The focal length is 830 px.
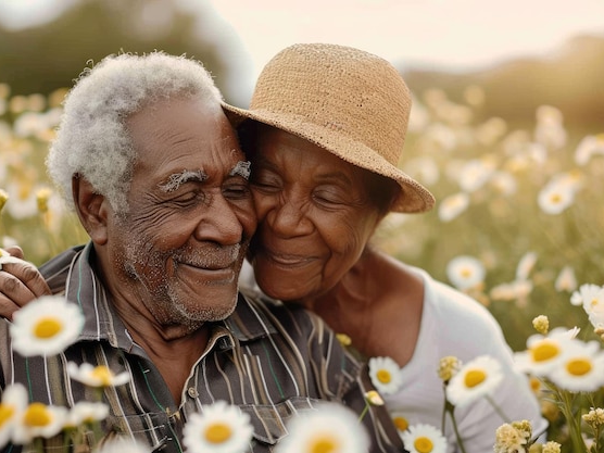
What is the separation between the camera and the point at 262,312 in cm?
307

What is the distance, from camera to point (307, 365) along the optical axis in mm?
2981

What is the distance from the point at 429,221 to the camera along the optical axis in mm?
6307

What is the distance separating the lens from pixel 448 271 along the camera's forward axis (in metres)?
4.85

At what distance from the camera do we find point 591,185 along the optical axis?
5411mm

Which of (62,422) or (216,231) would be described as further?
(216,231)

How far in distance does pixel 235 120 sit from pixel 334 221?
1.67ft

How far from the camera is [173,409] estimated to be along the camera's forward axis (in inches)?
100

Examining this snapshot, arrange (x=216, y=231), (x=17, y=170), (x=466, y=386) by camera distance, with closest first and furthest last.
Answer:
(x=466, y=386) < (x=216, y=231) < (x=17, y=170)

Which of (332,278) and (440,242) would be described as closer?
(332,278)

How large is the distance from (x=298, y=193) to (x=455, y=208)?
2225mm

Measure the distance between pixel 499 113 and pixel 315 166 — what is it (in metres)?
9.48

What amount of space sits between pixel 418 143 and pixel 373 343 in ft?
12.9

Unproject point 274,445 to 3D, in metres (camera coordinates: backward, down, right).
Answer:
(-2.63, 0.70, -0.09)

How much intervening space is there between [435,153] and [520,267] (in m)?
2.70

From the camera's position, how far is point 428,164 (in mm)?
6417

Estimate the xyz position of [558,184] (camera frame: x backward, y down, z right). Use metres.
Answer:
(-4.53, -0.23, 1.40)

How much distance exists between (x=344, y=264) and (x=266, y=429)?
30.7 inches

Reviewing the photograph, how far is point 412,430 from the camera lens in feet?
9.30

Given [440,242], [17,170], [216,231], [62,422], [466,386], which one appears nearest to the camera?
[62,422]

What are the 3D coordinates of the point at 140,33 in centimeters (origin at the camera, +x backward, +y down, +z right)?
(-2068, -485, -404)

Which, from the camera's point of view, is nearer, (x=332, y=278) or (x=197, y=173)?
(x=197, y=173)

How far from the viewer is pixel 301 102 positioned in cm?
297
